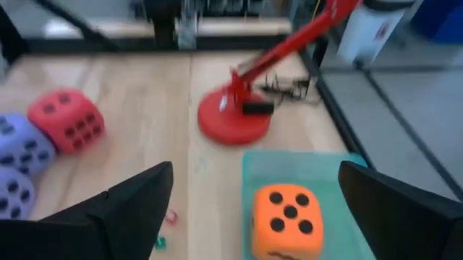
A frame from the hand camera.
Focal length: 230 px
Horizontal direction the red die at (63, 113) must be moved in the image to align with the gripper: right.
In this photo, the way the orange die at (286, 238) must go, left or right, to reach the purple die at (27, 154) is left.
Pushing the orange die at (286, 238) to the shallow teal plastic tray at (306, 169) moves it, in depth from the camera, farther
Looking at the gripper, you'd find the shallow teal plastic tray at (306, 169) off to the right in this shot.
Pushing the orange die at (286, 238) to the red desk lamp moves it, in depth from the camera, farther
